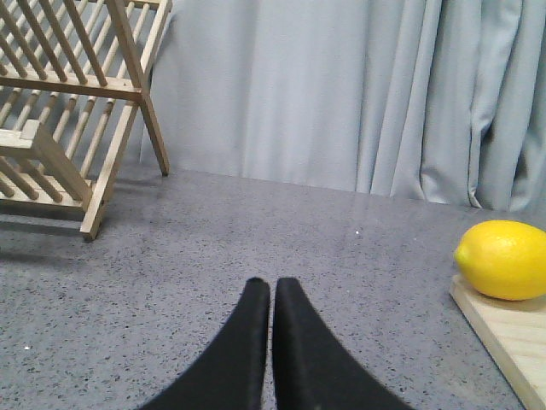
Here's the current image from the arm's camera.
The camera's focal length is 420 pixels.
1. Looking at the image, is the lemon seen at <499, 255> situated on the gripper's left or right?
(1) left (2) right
2
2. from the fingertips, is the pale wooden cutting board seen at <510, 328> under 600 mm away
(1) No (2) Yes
2
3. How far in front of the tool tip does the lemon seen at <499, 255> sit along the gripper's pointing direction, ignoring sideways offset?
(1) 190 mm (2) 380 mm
1
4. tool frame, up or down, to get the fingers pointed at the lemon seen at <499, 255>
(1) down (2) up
1
